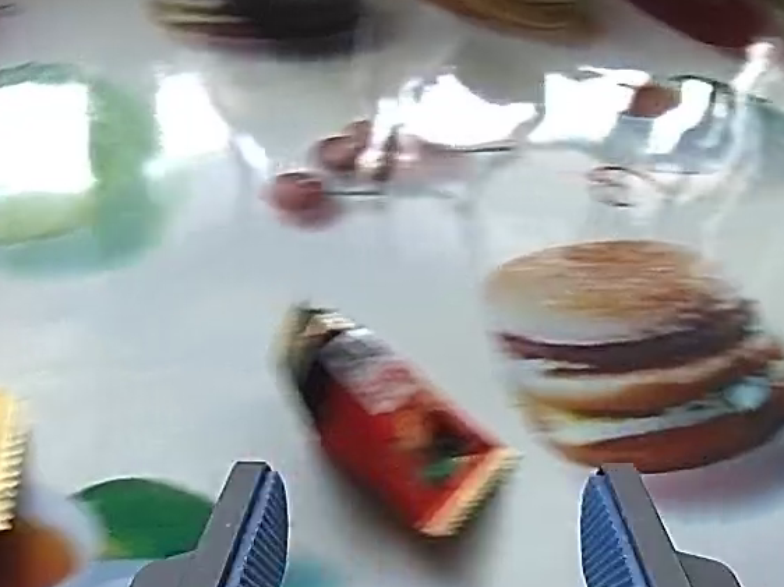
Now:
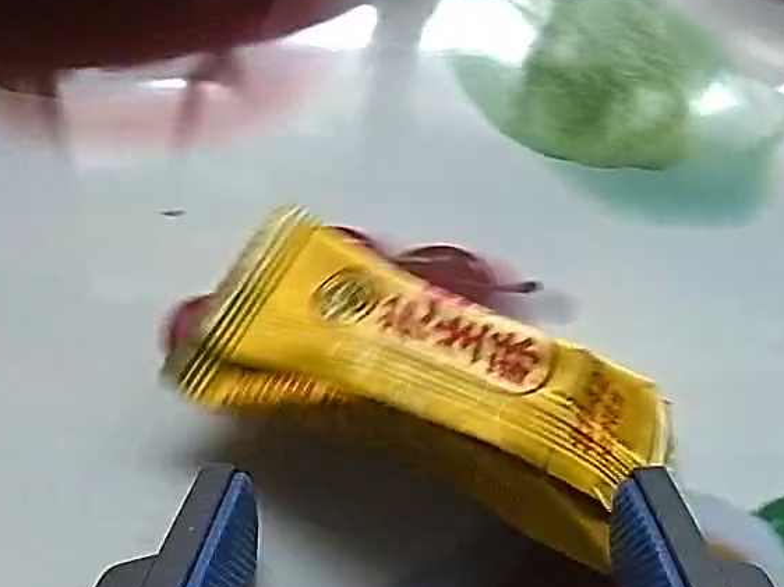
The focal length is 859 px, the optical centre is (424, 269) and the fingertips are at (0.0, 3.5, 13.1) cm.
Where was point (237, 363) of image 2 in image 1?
out of view
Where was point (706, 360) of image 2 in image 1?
[72, 380]
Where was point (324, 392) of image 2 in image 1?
out of view
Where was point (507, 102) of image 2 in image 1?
out of view
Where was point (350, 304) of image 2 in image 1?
out of view
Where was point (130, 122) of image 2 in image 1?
out of view
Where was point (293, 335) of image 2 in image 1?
out of view
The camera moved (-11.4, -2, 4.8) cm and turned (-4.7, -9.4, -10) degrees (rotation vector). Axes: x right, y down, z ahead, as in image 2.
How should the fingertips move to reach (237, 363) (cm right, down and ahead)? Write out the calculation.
Match in image 1: out of view, so can't triangulate
Depth ≈ 13.2 cm
Right of the camera = (x − centre x) × depth ÷ focal length = (237 − 424) × 13.2 ÷ 859 = -2.9 cm
Down from the camera = (y − centre y) × depth ÷ focal length = (363 − 269) × 13.2 ÷ 859 = 1.4 cm
Offset = (right, down, depth) − fingertips = (-2.9, 1.4, 13.2) − (0.0, 3.5, 13.1) = (-2.9, -2.1, 0.1) cm
If I closed now, would that point be between the fingertips? no
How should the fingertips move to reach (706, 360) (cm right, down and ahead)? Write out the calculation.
Match in image 1: (72, 380)
Lens distortion: too large to triangulate
Depth ≈ 16.2 cm
Right of the camera ≈ 5.5 cm
Down from the camera ≈ 1.8 cm
Offset = (right, down, depth) − fingertips = (5.5, 1.8, 16.2) − (0.0, 3.5, 13.1) = (5.5, -1.7, 3.1) cm
If I closed now, would that point be between the fingertips? no
